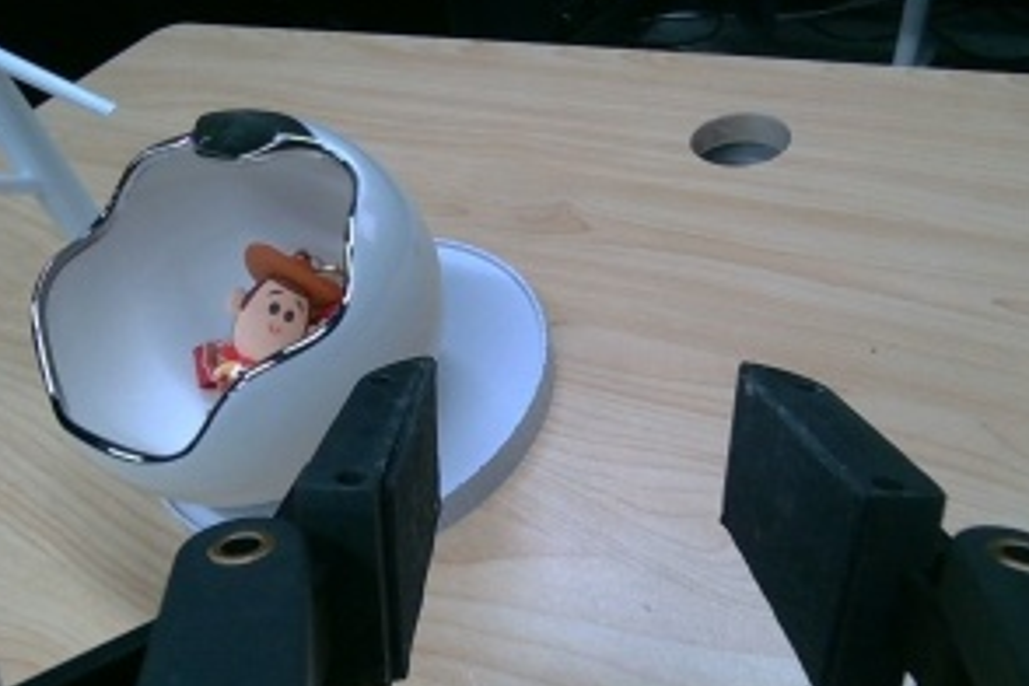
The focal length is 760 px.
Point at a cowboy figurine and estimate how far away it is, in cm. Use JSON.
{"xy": [285, 306], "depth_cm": 28.4}
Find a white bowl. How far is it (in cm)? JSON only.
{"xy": [253, 180], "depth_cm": 28.1}
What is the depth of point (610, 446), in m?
0.28
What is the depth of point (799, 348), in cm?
29.1
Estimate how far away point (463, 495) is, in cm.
26.3
